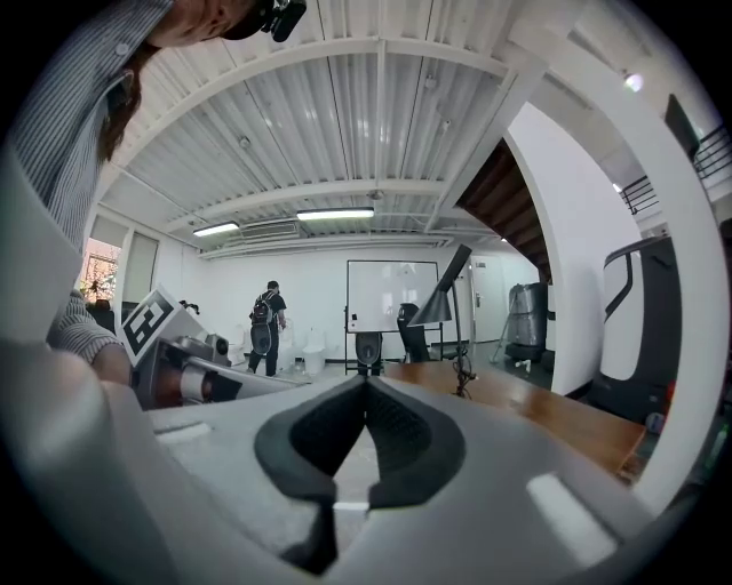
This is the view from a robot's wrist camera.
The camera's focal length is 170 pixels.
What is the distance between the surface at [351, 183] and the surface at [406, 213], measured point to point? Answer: ~1.17 meters
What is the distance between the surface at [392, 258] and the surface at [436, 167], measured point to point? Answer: ~2.05 meters
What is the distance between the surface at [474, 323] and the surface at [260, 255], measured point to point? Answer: ~5.23 meters
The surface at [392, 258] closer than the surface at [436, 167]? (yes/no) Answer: no
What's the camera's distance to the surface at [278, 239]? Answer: ~3.35 meters
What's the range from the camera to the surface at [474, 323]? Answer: ~3.51 meters
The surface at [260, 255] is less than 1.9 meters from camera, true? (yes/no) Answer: no
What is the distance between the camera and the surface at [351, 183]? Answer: ~2.19 meters
